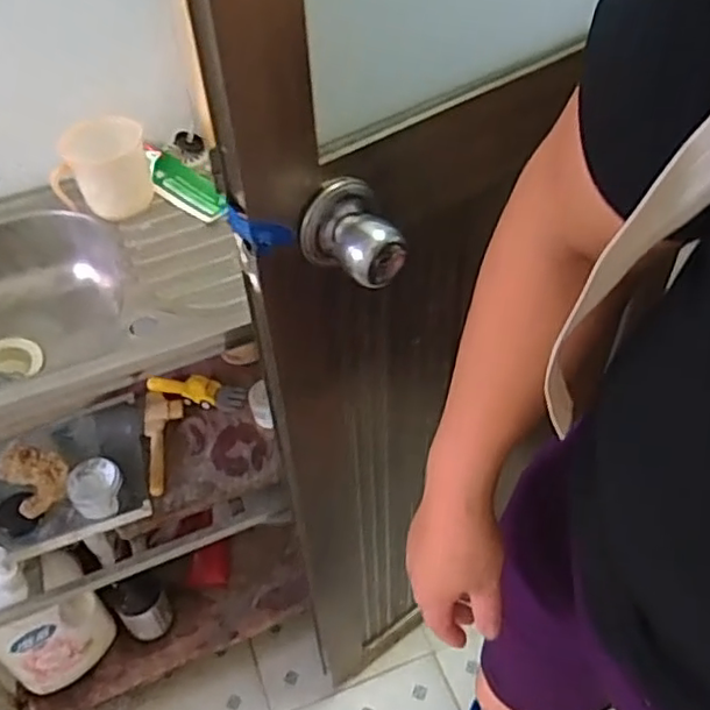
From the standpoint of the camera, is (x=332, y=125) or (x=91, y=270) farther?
(x=91, y=270)

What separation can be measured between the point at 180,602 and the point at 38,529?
28.8cm

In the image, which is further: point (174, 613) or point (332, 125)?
point (174, 613)

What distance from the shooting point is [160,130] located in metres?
0.97

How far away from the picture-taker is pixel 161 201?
0.92m

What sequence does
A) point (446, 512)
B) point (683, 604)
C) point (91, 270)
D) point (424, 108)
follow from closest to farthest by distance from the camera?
point (683, 604), point (446, 512), point (424, 108), point (91, 270)

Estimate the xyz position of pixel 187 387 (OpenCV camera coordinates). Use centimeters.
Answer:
(-25.8, 4.9, 109.1)

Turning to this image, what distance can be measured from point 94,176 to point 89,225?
10.1 centimetres

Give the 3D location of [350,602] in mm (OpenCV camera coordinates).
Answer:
(-7, 403, 1153)

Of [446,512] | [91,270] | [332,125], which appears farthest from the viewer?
[91,270]

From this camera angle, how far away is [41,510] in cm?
95.3

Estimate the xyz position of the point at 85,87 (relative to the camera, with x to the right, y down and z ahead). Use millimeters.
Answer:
(-347, -344, 910)

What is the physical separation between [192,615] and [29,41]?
862mm

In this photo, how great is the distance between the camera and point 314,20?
0.60 metres

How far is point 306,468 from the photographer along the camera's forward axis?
3.747 feet

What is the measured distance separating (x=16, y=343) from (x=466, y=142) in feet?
2.13

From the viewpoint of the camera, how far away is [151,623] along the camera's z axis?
3.507 feet

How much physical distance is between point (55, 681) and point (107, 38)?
89.3 centimetres

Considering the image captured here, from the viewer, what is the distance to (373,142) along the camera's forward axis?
1.712ft

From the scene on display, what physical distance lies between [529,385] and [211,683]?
3.249 feet

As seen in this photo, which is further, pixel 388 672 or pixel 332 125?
pixel 388 672

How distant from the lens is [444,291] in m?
0.73

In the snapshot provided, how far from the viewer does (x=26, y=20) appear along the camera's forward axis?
83.5 cm
